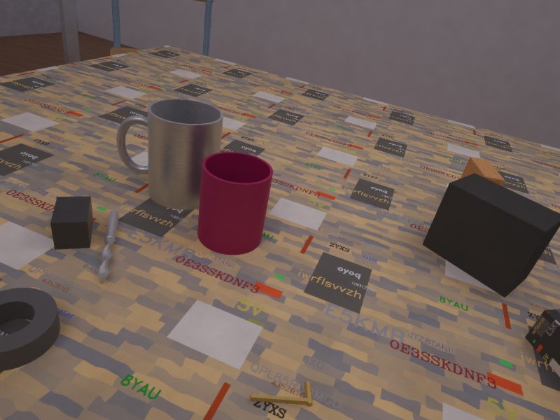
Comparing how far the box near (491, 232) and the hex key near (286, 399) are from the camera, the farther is the box.
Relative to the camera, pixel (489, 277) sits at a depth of 44 cm.
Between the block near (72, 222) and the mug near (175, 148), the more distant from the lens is the mug.
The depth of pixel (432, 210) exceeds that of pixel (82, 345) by 28 cm.
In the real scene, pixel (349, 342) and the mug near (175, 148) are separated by 26 cm, point to point.
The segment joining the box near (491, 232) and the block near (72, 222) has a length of 42 cm.
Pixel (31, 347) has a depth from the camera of 28 cm.
